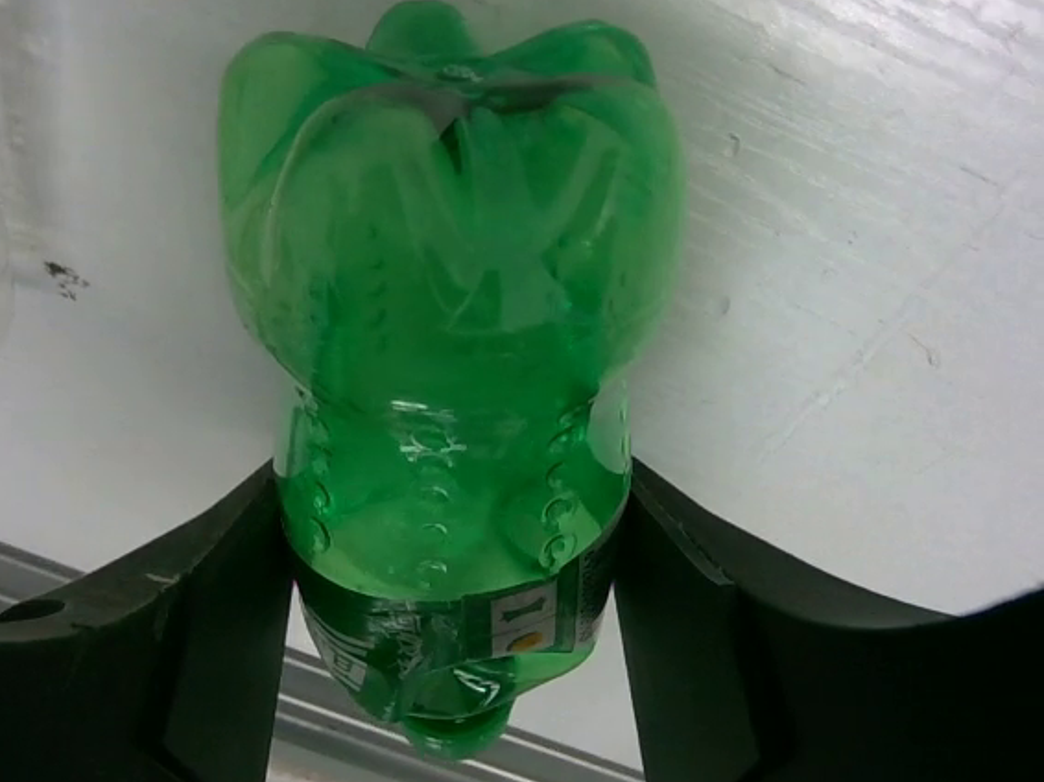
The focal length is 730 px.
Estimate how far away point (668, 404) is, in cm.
15.2
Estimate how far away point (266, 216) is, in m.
0.09
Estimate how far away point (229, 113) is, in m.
0.10
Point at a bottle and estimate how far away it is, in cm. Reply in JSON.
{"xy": [456, 214], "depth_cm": 8.3}
